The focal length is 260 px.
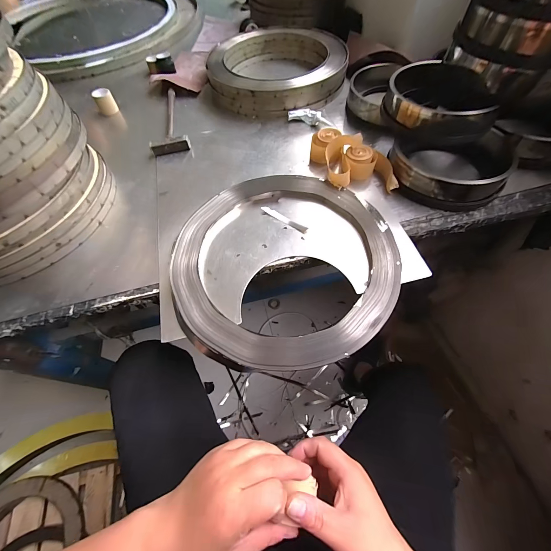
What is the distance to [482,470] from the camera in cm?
85.1

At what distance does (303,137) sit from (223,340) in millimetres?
428

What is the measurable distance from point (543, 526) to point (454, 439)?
0.834ft

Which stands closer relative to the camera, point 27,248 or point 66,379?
point 27,248

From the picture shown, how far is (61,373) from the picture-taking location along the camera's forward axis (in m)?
0.58

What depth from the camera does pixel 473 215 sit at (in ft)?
1.35

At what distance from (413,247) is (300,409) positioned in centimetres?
78.2

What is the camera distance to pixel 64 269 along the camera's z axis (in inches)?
15.64

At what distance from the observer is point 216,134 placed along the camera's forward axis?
21.61 inches

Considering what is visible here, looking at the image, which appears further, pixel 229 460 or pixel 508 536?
pixel 508 536

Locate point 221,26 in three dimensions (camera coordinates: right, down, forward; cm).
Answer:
(-17.3, -79.9, 84.7)

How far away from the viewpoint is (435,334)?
3.311ft

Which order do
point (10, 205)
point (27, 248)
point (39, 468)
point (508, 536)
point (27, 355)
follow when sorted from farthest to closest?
point (39, 468)
point (508, 536)
point (27, 355)
point (27, 248)
point (10, 205)

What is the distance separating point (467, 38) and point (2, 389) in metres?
1.65

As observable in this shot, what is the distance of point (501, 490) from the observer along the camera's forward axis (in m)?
0.81

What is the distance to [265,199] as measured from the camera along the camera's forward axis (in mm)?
435

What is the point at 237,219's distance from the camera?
42.0 centimetres

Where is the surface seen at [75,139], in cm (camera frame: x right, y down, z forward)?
(-29.1, -19.8, 38.5)

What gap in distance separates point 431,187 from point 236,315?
14.43 inches

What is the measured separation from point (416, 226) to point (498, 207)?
14.4cm

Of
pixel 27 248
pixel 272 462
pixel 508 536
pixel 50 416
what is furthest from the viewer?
pixel 50 416

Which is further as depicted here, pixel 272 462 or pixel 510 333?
pixel 510 333

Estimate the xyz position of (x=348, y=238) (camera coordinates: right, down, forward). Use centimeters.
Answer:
(11.0, -5.6, 39.9)
